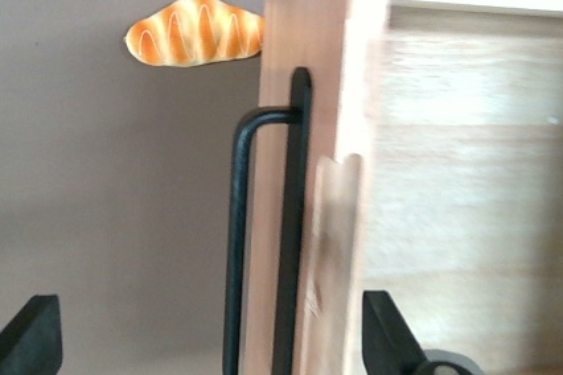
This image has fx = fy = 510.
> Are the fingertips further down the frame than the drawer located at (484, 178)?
yes
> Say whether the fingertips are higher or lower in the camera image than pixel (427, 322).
higher
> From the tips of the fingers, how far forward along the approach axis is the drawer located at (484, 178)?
~0.182 meters
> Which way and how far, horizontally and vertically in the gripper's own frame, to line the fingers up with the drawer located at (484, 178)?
right 0.175 meters / down 0.023 meters
